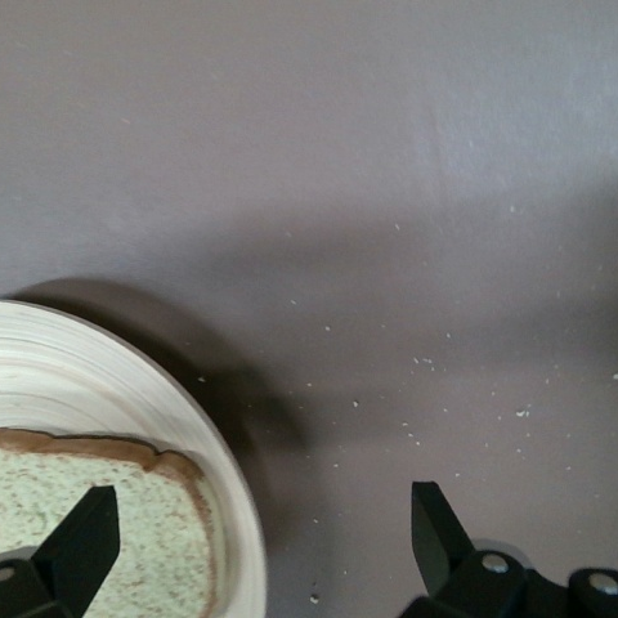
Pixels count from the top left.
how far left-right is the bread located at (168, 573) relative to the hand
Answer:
Compared with the fingertips, the bread located at (168, 573) sits off to the side by 5.9 centimetres to the left.
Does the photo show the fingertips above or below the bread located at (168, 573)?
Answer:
The fingertips appear above the bread located at (168, 573) in the photo.
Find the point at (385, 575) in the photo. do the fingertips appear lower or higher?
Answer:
In the photo, the fingertips appear higher than the point at (385, 575).
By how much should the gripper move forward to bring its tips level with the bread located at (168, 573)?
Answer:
Depth-wise, along the approach, the bread located at (168, 573) lies in front of the fingers by 9.5 centimetres.
